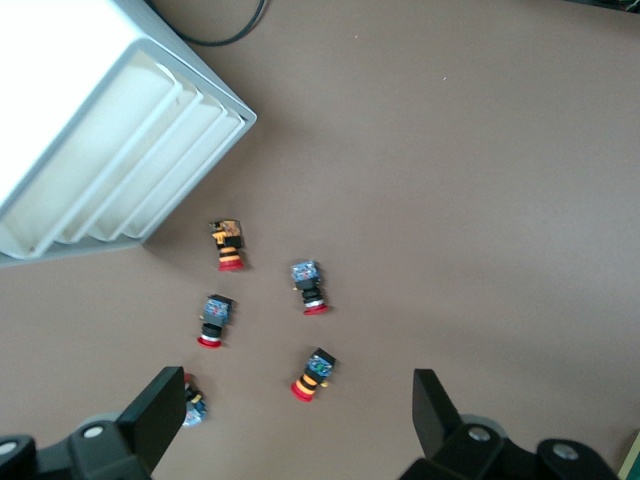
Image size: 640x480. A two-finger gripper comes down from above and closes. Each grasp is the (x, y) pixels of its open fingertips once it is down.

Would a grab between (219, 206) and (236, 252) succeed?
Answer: No

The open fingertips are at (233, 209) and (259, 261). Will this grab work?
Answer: No

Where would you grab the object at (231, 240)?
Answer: [[216, 219], [243, 270]]

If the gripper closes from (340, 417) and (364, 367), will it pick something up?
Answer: No

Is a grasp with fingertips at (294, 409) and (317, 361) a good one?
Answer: No

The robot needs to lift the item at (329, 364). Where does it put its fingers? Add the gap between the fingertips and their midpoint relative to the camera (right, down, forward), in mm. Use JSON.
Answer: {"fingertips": [[299, 363], [333, 385]], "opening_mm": 61, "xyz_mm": [-10, 200, 593]}

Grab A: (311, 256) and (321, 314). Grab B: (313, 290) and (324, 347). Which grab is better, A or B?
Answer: A

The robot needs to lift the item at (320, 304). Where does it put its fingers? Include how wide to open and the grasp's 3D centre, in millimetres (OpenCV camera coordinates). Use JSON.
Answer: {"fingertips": [[294, 290], [327, 283]], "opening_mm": 51, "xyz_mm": [-19, 64, 583]}

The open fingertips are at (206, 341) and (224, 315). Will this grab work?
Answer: No

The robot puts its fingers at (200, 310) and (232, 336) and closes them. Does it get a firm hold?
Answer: Yes

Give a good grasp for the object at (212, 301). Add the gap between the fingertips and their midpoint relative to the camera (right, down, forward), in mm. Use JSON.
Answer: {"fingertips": [[202, 316], [236, 320]], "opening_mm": 57, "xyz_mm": [-164, 117, 611]}

